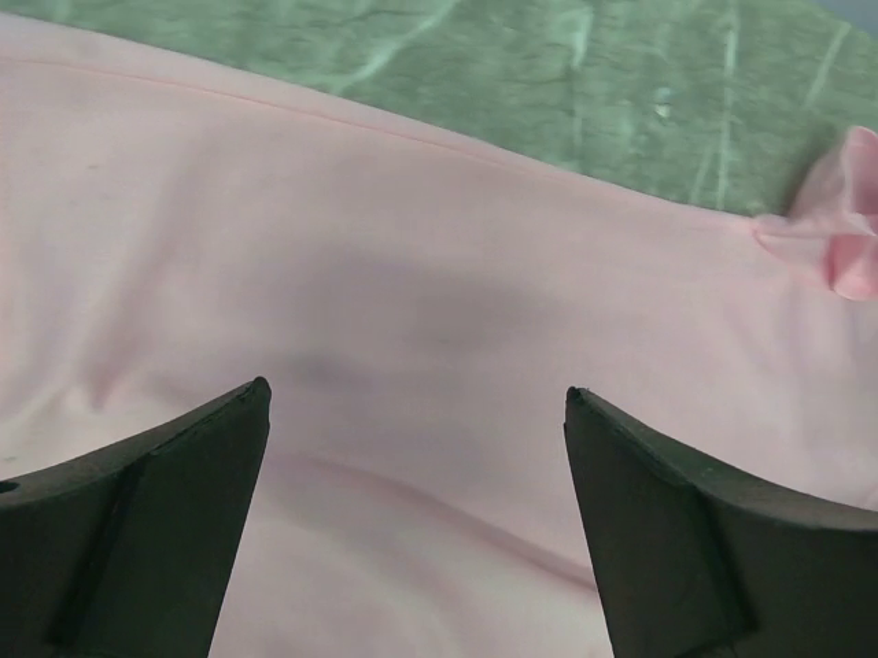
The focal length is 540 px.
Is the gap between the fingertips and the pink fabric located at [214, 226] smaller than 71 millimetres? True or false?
false
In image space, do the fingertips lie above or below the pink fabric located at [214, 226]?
below
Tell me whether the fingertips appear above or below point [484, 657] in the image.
above
